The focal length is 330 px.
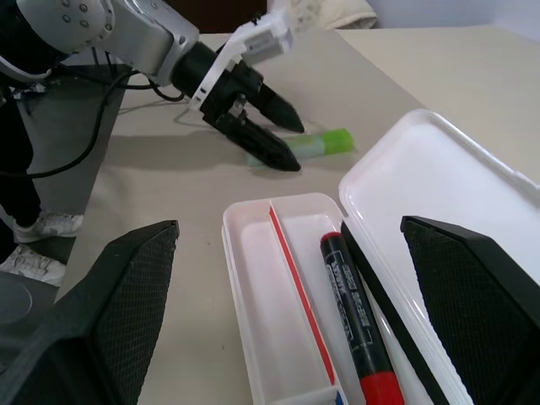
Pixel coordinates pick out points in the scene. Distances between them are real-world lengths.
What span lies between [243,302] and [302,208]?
0.286 ft

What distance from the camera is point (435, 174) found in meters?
0.197

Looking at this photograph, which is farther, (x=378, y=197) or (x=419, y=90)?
(x=419, y=90)

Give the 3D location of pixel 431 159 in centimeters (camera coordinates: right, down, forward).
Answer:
(10.1, -2.6, 20.1)

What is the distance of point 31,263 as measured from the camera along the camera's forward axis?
1.017 m

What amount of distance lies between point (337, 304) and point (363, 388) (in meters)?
0.045

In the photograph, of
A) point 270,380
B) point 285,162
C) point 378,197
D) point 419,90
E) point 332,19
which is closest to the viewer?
point 270,380

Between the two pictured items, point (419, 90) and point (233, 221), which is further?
point (419, 90)

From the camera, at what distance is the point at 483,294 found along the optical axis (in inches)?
2.61

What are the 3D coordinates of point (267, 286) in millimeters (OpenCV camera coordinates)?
(1, 55, 218)

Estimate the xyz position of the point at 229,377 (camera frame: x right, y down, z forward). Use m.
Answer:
(-0.019, 0.093, 0.174)

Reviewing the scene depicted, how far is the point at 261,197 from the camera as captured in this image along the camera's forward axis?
0.280 m

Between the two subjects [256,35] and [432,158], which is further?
[256,35]

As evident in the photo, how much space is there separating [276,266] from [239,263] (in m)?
0.026

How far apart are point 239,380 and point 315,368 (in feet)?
0.135

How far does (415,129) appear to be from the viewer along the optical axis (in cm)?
21.5

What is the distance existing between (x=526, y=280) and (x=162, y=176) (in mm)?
274

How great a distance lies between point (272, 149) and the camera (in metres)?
0.297

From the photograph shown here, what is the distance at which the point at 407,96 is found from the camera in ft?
1.409

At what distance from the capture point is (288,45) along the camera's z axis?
275mm

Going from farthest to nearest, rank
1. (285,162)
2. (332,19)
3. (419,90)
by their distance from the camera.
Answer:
(332,19) → (419,90) → (285,162)

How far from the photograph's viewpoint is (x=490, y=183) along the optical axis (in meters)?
0.174

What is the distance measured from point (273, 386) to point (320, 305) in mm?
54
